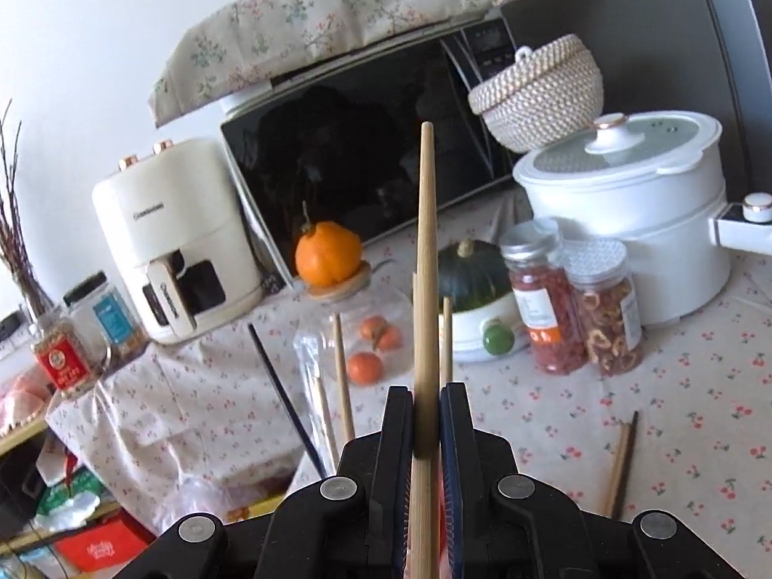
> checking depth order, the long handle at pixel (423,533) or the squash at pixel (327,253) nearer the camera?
The long handle
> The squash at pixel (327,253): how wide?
7.7 cm
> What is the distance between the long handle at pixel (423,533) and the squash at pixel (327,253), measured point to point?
44.9 cm
